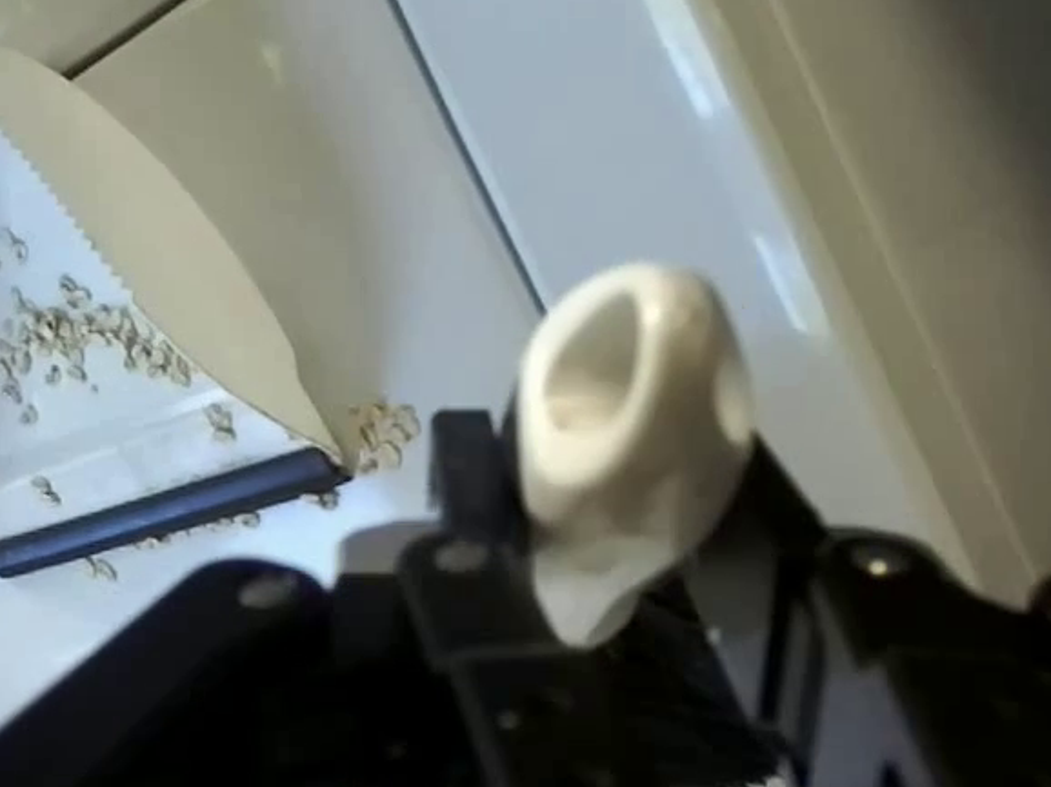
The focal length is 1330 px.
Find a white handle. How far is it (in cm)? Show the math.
Position in the image: (637, 404)
Endpoints: (617, 268), (650, 577)
Span in the image = √((650 − 617)² + (577 − 268)²) = 311 px
Actual span ≈ 3.7 cm
Distance from the camera = focal length × actual span ÷ span in the image = 1330 × 3.7 ÷ 311 = 15.8 cm
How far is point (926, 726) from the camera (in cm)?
9.6
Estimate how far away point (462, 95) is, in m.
0.374
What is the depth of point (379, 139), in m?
0.396
